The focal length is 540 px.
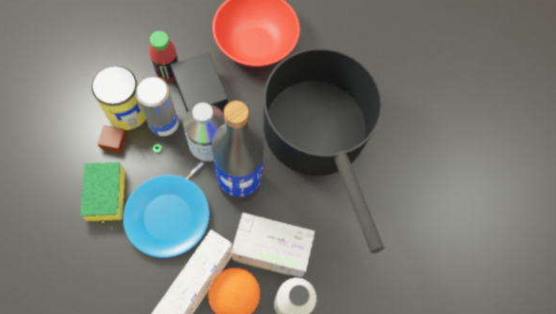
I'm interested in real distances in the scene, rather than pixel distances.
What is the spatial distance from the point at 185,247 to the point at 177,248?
0.014 meters

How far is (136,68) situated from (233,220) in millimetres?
349

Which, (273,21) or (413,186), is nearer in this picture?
(413,186)

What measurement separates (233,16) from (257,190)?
356 millimetres

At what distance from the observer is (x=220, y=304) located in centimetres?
83.4

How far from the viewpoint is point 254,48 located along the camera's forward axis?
1.061m

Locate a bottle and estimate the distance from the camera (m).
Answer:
(295,300), 0.770 m

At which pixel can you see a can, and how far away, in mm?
(157, 105), 874 mm

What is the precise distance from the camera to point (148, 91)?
87.6 cm

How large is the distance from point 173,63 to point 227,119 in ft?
1.126

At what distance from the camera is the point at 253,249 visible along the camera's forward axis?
33.55 inches

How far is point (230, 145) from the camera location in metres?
0.751

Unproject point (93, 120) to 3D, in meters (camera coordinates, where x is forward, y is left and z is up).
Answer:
(0.998, 0.335, 0.066)

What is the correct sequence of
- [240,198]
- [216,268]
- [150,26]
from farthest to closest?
[150,26], [240,198], [216,268]

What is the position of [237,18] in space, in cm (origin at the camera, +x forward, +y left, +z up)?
(106.6, 8.0, 27.2)

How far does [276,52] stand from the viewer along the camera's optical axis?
1056 millimetres

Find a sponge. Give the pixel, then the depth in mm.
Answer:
(103, 191), 916 mm

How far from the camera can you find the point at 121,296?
896mm

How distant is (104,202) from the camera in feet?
2.983

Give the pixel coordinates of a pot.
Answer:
(324, 120)

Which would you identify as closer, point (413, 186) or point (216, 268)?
point (216, 268)
